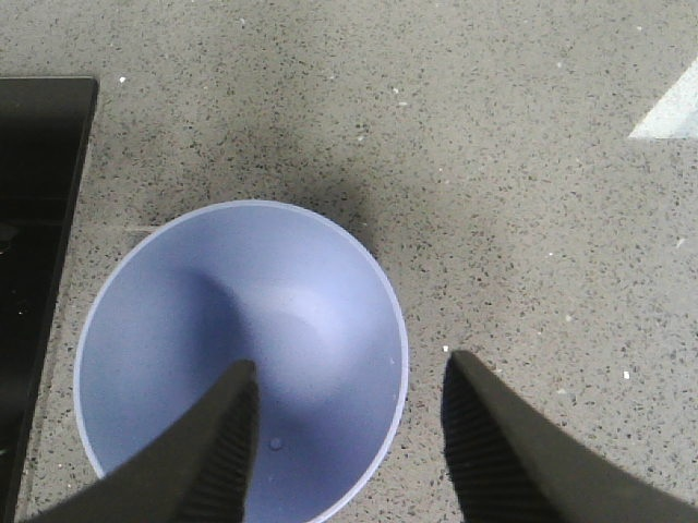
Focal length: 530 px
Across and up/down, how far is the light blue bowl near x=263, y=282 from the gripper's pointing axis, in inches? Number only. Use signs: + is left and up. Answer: 2, -2
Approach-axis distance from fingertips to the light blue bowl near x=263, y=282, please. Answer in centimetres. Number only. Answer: 17
